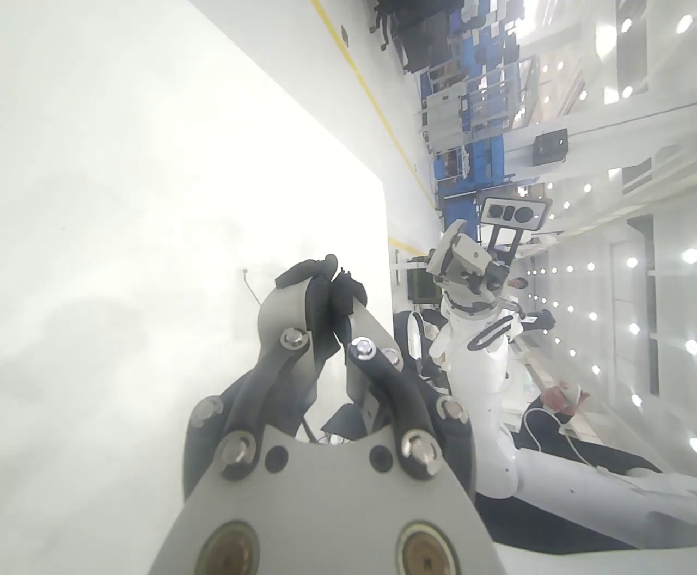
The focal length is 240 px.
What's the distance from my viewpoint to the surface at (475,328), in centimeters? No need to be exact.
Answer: It's about 37 cm away.
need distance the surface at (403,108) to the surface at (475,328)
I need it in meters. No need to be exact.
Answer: It comes to 4.37 m.
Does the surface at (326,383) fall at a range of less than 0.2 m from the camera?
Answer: no
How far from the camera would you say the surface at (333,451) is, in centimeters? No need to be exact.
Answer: 6 cm or so.
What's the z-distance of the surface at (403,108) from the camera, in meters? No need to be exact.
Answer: Its depth is about 3.67 m.
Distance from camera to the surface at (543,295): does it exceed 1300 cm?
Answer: no
